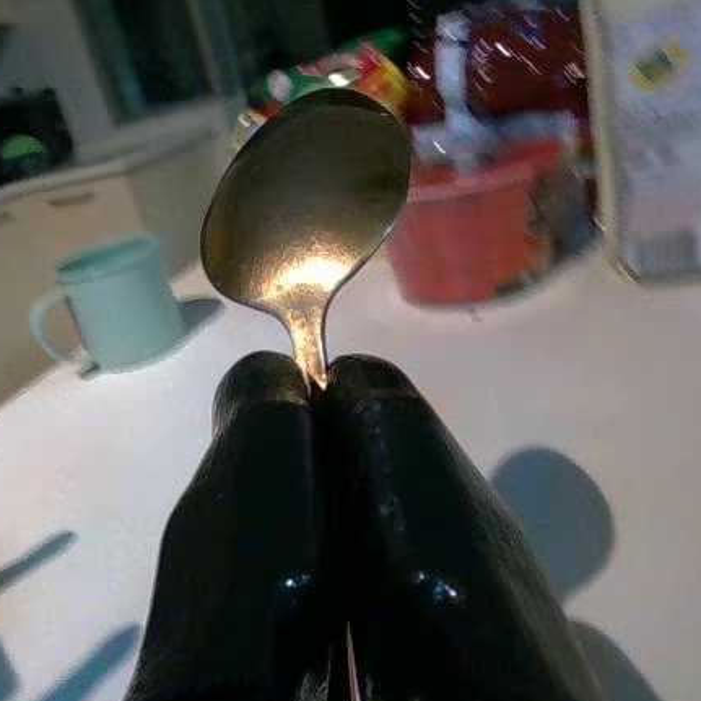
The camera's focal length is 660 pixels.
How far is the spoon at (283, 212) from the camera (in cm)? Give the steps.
Real size ≈ 3.3 cm
Edges: (218, 183), (373, 253)
Size in the image = √((373 - 218)² + (253 - 183)²) = 170 px
Distance from the camera = focal length · real size / size in the image = 660 · 3.3 / 170 = 12.8 cm
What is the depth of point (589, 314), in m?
0.369
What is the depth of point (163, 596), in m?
0.062
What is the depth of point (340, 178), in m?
0.121
